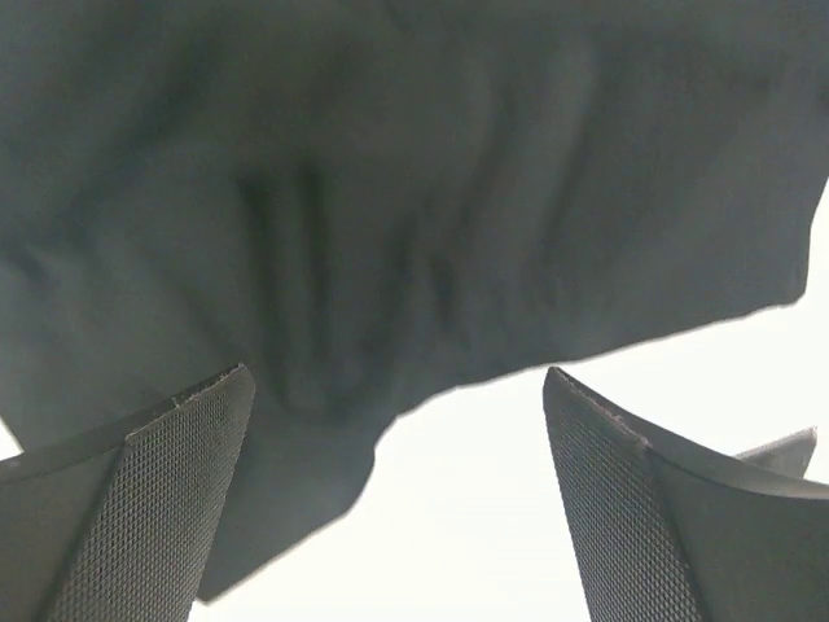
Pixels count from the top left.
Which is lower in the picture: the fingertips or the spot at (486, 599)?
The spot at (486, 599)
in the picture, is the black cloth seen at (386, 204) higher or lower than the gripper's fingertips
Higher
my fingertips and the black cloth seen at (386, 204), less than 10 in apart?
Yes
